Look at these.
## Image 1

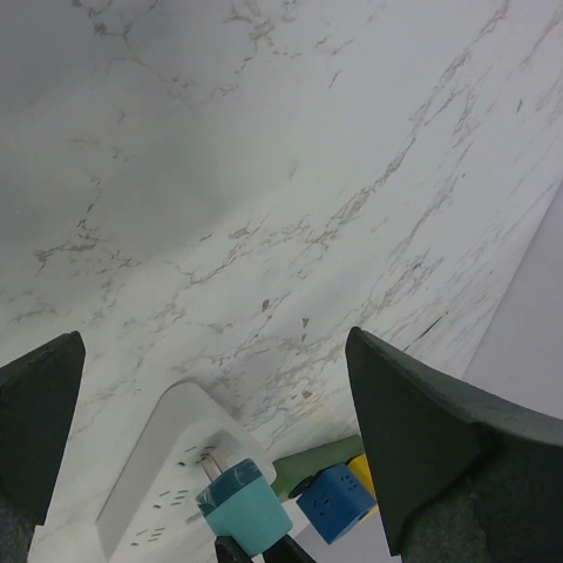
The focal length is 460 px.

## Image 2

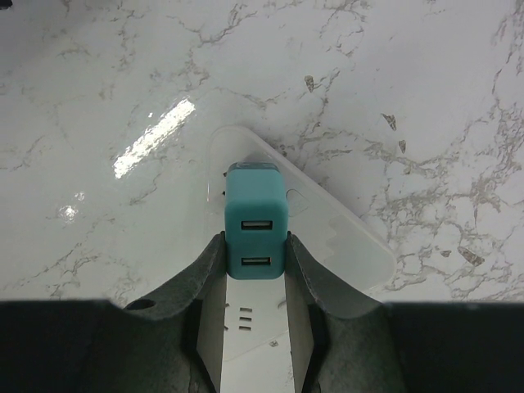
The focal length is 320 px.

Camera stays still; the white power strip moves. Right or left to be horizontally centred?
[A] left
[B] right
A
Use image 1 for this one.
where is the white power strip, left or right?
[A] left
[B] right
A
